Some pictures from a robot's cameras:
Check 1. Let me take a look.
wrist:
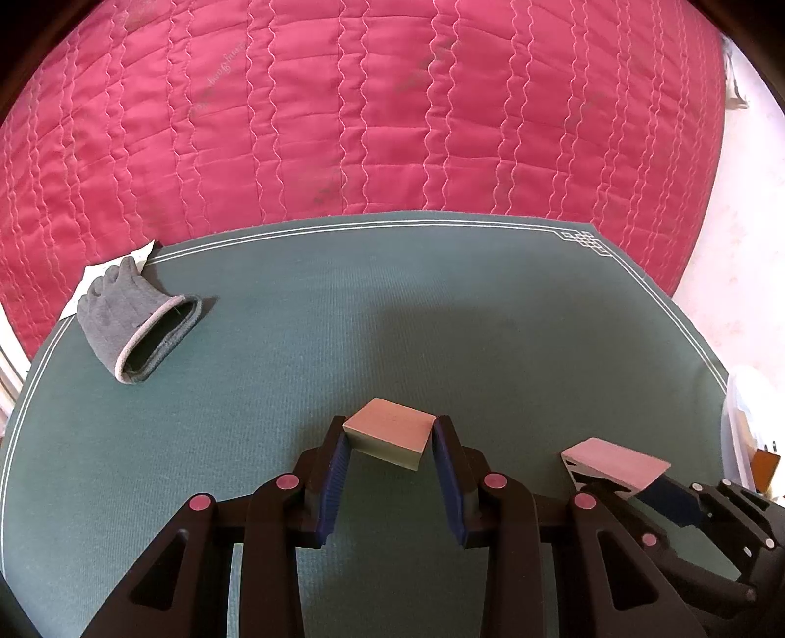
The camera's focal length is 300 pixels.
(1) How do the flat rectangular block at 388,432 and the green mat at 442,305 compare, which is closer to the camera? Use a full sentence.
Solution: In this photo, of the flat rectangular block at 388,432 and the green mat at 442,305, the one closer to the camera is the flat rectangular block.
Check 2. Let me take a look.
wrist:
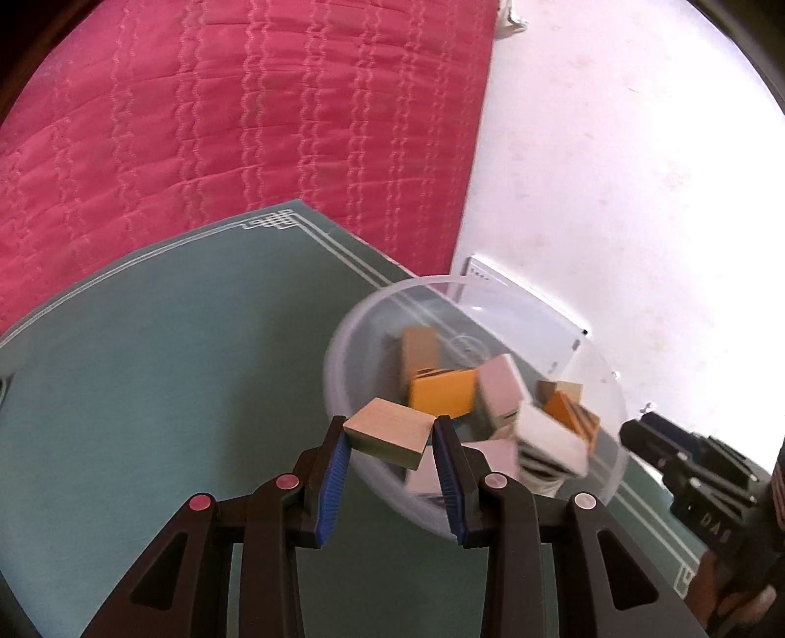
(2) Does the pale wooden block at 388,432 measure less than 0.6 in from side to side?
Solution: no
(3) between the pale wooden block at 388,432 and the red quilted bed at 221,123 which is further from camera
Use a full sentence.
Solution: Of the pale wooden block at 388,432 and the red quilted bed at 221,123, the one with the larger depth is the red quilted bed.
